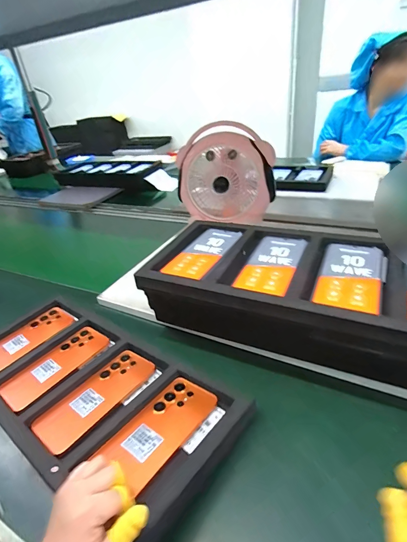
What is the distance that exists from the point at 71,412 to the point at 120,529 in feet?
0.673

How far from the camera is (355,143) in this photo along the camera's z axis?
1.424 m

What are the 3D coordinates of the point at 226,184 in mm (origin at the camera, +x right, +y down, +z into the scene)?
(59, -224, 798)

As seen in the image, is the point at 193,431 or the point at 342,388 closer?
the point at 193,431

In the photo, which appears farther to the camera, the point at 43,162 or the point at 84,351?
the point at 43,162

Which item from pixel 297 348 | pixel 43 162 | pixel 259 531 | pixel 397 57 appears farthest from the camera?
pixel 43 162

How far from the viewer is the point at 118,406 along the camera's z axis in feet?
1.389

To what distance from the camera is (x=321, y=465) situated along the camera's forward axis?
346 millimetres

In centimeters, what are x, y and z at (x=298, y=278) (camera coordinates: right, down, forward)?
(13.6, 1.0, 44.4)

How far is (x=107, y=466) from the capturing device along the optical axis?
296 millimetres

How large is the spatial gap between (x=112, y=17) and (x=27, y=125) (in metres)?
1.260

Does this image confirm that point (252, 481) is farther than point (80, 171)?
No

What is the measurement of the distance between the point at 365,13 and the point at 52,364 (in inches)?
95.13

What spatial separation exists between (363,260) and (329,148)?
1247 millimetres

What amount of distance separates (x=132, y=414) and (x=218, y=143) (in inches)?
24.49

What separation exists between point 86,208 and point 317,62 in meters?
1.953

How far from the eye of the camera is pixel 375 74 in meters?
1.307

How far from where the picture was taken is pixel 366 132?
143.1cm

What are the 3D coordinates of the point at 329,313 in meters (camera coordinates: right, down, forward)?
(0.148, 0.050, 0.369)

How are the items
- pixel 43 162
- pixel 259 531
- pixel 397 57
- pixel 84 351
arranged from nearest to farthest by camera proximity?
pixel 259 531
pixel 84 351
pixel 397 57
pixel 43 162

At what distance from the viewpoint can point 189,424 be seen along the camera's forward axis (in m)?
0.387

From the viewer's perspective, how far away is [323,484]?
1.084 ft

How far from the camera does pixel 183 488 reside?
307mm
